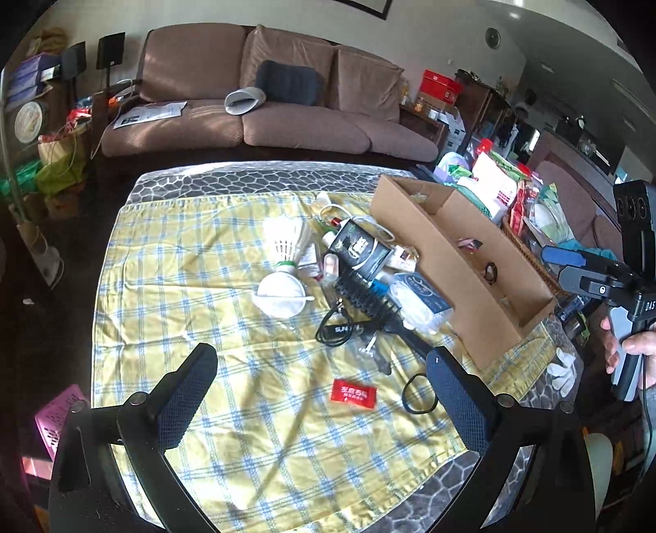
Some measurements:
Query: what is distance between the spot at pixel 402,62 and the spot at pixel 324,244
Measure in inches. Number only.
Result: 89.3
Query: Which of the spot at pixel 410,74 and the spot at pixel 336,144 is at the greater distance from the camera?
Result: spot at pixel 410,74
Query: More than 33 in between the camera and the spot at pixel 402,62? Reply YES or NO.
Result: YES
Query: Find the depth of the spot at pixel 463,352. Measure in inches. Number only.
Result: 12.2
Query: How far would I have to move to get from the spot at pixel 497,303 to the spot at pixel 410,74 in a straight line? Measure in inches. Number only.
Result: 95.2
Query: Please tell me the depth of the spot at pixel 497,303 as seen from the camera. Measure in inches. Number only.
Result: 10.3
